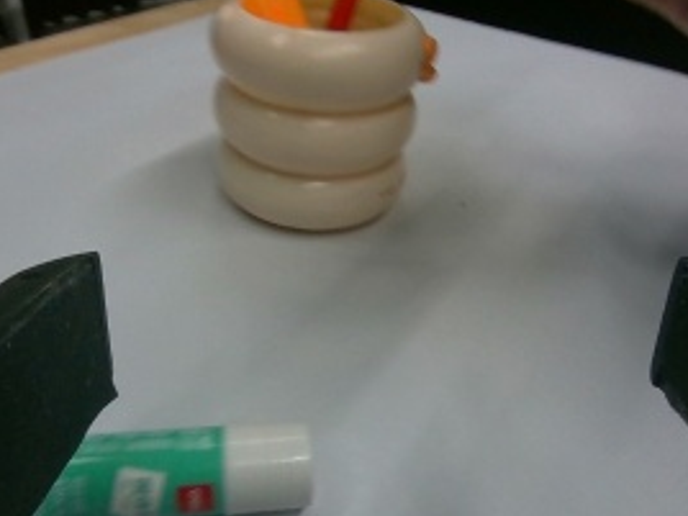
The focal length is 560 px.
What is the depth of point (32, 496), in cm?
6.9
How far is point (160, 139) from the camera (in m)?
0.352
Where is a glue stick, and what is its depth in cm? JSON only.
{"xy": [163, 476], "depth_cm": 15.4}
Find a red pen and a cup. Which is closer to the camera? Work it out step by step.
Red pen: at (345, 3), depth ≈ 27.8 cm
Cup: at (314, 103), depth ≈ 23.9 cm
Comparison: 23.9 < 27.8
Closer: cup
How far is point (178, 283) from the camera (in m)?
0.250
